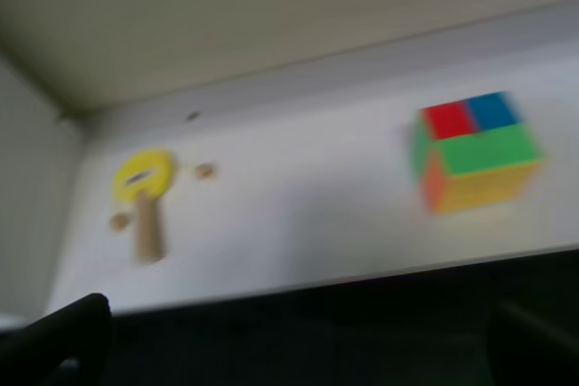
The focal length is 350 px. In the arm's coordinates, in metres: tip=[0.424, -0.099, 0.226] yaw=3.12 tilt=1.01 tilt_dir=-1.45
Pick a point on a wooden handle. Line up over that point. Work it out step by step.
Wooden handle: at (148, 235)
Where the gripper would land: (334, 358)
Offset right in the picture ≈ -0.129 m
Offset up in the picture ≈ 0.077 m
Picture right, in the arm's axes = (cos(yaw), sin(yaw)) = (cos(3.12), sin(3.12)) = (-1.000, 0.022)
Picture up, in the arm's axes = (-sin(yaw), cos(yaw)) = (-0.022, -1.000)
Move = offset right · picture right + offset up · picture up = -0.129 · (-1.000, 0.022) + 0.077 · (-0.022, -1.000) = (0.127, -0.080) m
New position = tip + move = (0.424, -0.099) + (0.127, -0.080) = (0.551, -0.179) m
Distance to move = √(0.127² + (-0.080)²) = 0.150 m
Lined up already (within 0.02 m)? 0.150 ≥ 0.02, so no
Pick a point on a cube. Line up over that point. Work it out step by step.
Cube: at (477, 156)
Where the gripper would land: (334, 358)
Offset right in the picture ≈ 0.093 m
Offset up in the picture ≈ 0.094 m
Picture right, in the arm's axes = (cos(yaw), sin(yaw)) = (cos(3.12), sin(3.12)) = (-1.000, 0.022)
Picture up, in the arm's axes = (-sin(yaw), cos(yaw)) = (-0.022, -1.000)
Move = offset right · picture right + offset up · picture up = 0.093 · (-1.000, 0.022) + 0.094 · (-0.022, -1.000) = (-0.095, -0.092) m
New position = tip + move = (0.424, -0.099) + (-0.095, -0.092) = (0.329, -0.191) m
Distance to move = √((-0.095)² + (-0.092)²) = 0.132 m
Lined up already (within 0.02 m)? 0.132 ≥ 0.02, so no
